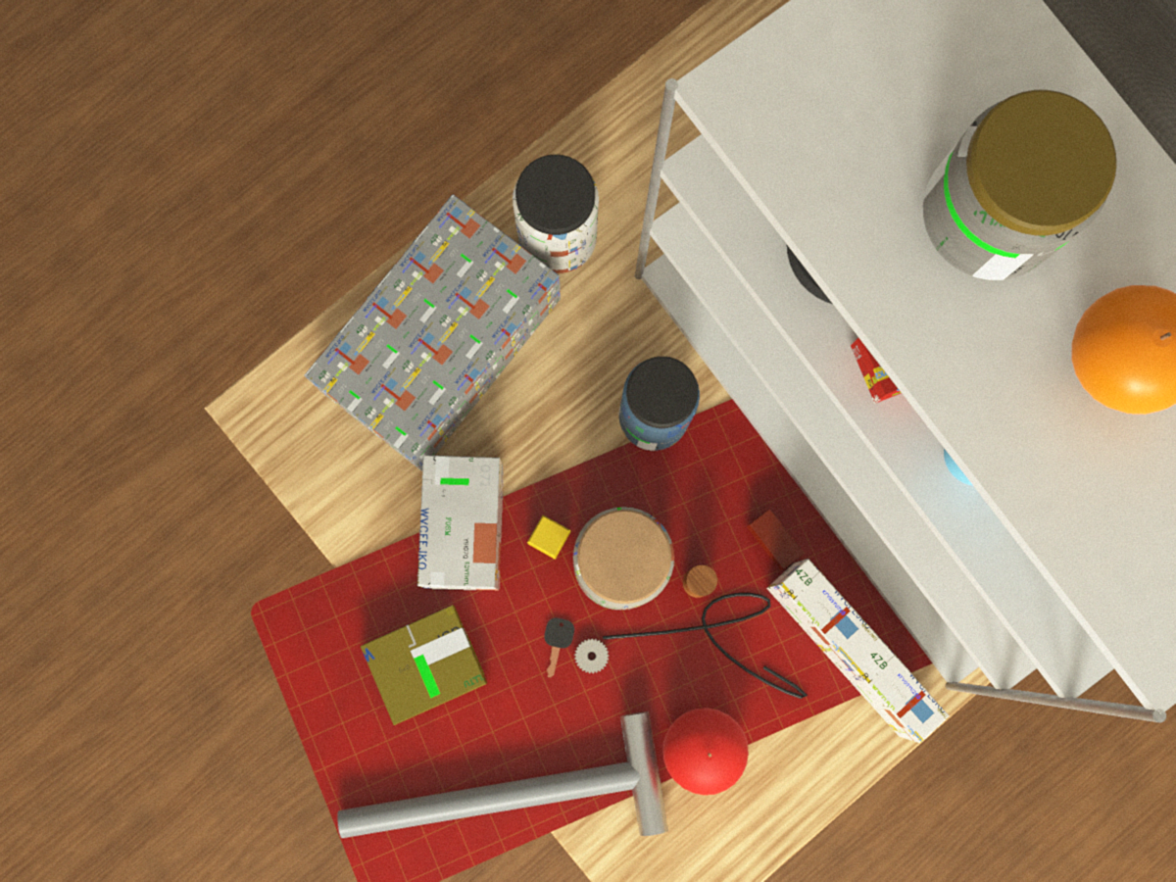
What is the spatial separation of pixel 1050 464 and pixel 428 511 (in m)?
0.608

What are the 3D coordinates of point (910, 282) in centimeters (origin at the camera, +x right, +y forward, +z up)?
(20.3, 93.9, 10.0)

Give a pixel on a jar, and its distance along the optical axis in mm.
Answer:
(1019, 184), 833 mm

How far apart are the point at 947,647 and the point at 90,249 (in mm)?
1494

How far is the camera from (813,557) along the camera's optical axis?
142.8 cm

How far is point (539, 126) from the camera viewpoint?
2.319 m

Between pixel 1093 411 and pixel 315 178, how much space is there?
160.8 cm

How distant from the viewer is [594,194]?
1.321 m

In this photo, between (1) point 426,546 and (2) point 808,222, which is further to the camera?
(1) point 426,546

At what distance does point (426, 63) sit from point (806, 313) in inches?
54.52

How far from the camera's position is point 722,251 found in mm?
1113

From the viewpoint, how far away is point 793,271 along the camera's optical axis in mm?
1109

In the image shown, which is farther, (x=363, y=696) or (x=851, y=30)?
(x=363, y=696)

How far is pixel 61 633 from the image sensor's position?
7.265 feet

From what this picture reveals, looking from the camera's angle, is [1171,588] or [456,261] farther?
[456,261]

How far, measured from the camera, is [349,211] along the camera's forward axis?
2300 millimetres

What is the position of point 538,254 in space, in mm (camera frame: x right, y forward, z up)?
(-46, 1399, 175)

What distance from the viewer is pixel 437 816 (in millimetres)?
1372
